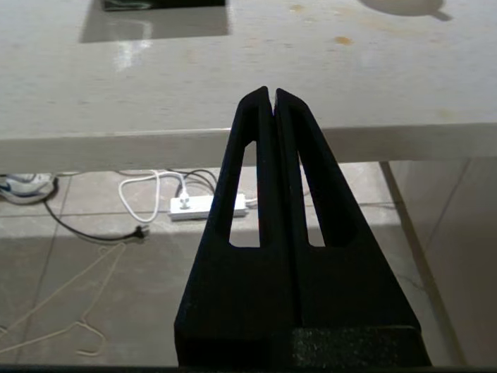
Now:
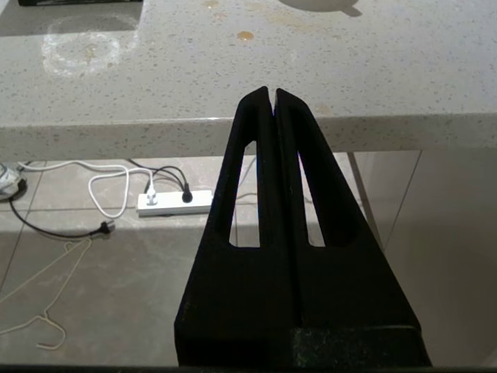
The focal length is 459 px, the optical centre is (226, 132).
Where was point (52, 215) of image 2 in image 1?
[84, 220]
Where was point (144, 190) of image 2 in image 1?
[176, 194]
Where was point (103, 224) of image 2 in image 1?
[138, 228]
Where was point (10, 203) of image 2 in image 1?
[45, 204]
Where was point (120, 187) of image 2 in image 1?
[150, 191]
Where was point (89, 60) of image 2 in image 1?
[189, 66]
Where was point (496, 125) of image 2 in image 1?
out of view
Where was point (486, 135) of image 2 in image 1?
out of view
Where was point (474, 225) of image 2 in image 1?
out of view
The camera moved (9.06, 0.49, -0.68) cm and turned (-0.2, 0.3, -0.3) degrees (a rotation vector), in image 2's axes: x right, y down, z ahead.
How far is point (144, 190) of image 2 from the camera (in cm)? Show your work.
In image 1: (176, 194)
Lens distortion: small
With the camera's turn undone = (176, 194) rotated by (0.2, -0.3, 0.3) degrees = (173, 192)
Parallax in x = 173 - 144 = 29 px
Pixels from centre = 173 - 226 = -53 px
Depth = (focal length * move right - pixels from centre * move ahead) / parallax = (459 * 9.06 - (-53) * (-0.68)) / 29 = (4158.54 - 36.04) / 29 = 4122.5 / 29 = 142.2 cm
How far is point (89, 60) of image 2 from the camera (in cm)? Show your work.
In image 1: (189, 66)
Lens distortion: small
With the camera's turn undone = (189, 66) rotated by (0.2, -0.3, 0.3) degrees = (187, 64)
Parallax in x = 187 - 89 = 98 px
Pixels from centre = 187 - 226 = -39 px
Depth = (focal length * move right - pixels from centre * move ahead) / parallax = (459 * 9.06 - (-39) * (-0.68)) / 98 = (4158.54 - 26.52) / 98 = 4132.02 / 98 = 42.2 cm
